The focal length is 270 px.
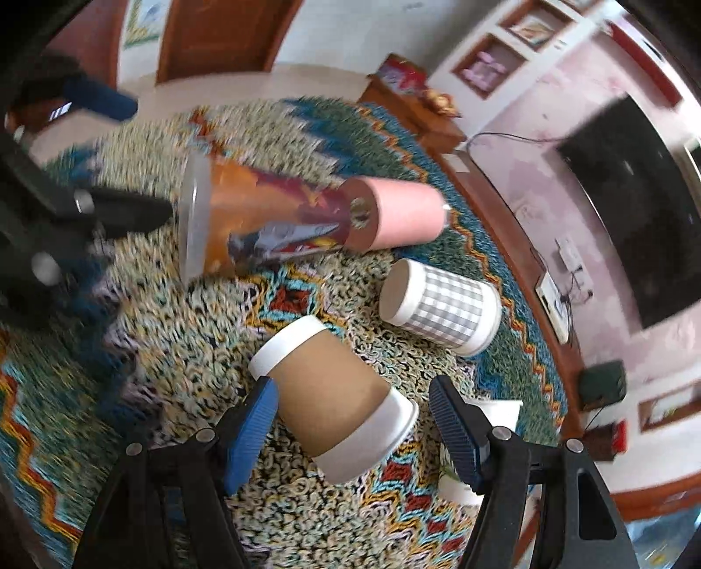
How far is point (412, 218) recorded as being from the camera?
0.220 m

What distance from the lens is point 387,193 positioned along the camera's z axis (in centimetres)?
20.3

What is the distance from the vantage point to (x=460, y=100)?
1.092 meters

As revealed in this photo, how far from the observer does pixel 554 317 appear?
1036mm

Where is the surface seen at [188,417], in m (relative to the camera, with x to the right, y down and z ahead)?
(-0.107, 0.070, 0.141)

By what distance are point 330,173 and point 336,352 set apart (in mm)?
219

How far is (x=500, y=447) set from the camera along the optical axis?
0.218 ft

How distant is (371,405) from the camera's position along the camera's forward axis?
130 millimetres

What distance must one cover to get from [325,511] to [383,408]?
0.104 metres

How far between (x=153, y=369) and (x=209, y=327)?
5.1 cm

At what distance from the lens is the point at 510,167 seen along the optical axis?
118.2 centimetres

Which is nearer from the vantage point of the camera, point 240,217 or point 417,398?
point 240,217

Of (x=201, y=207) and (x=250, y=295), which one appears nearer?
(x=201, y=207)

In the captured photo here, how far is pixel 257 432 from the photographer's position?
0.293ft

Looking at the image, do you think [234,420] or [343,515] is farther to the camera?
[343,515]

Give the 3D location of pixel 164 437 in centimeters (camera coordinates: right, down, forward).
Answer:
(-12.3, 8.3, 12.7)

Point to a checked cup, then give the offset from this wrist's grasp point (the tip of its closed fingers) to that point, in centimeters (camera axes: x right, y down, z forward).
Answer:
[443, 311], offset (6.5, -3.4, 6.6)

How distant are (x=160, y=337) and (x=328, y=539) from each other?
0.187 meters
